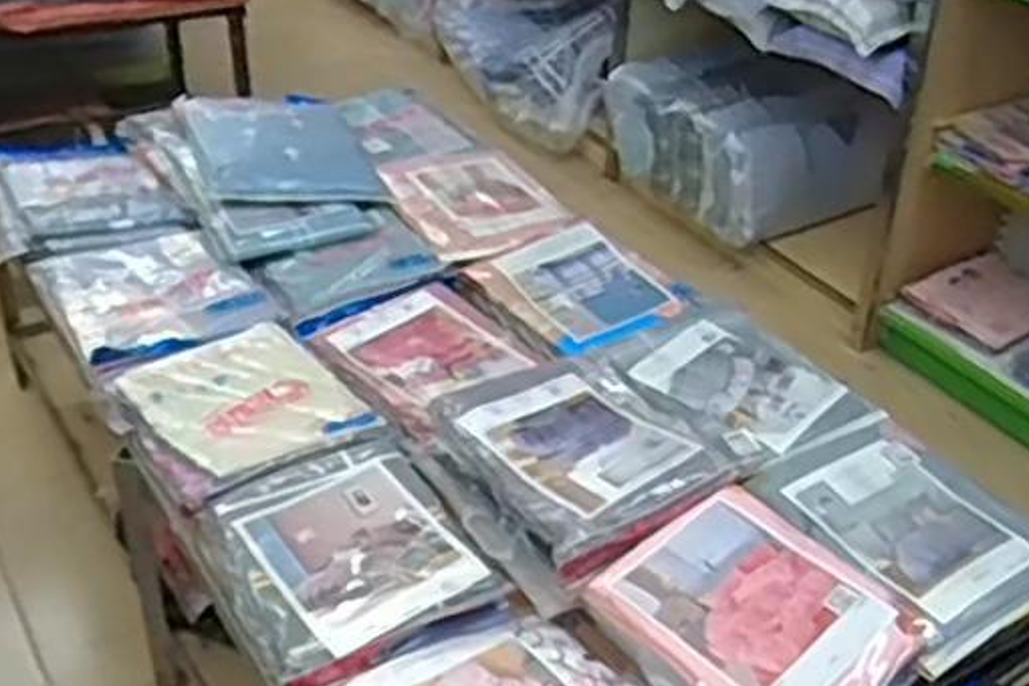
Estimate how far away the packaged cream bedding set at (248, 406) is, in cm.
164.9
